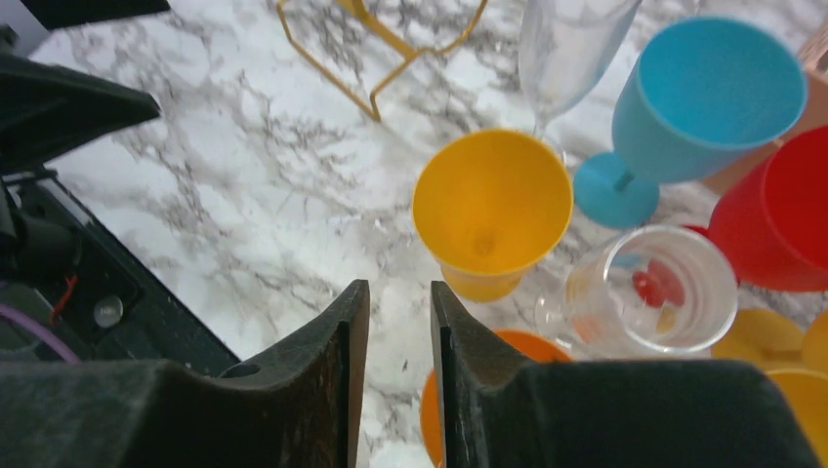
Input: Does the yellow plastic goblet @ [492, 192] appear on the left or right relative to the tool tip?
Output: Right, as far as I can tell.
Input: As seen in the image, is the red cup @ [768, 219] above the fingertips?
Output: Yes.
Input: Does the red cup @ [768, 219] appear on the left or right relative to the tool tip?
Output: Right, as far as I can tell.
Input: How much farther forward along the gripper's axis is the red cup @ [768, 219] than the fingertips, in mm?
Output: Estimated 56mm.
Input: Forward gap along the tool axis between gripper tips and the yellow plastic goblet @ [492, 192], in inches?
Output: 4.9in from the fingertips.
